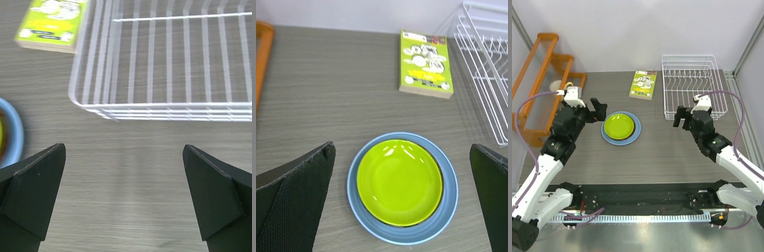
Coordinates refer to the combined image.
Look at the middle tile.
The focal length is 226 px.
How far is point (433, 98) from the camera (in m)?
0.546
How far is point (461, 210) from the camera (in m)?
0.424
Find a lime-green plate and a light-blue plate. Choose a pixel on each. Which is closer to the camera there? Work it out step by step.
Lime-green plate: at (399, 182), depth ≈ 40.1 cm
Light-blue plate: at (398, 238), depth ≈ 35.2 cm
Depths: 35.2 < 40.1
Closer: light-blue plate
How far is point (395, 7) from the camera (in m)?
0.565
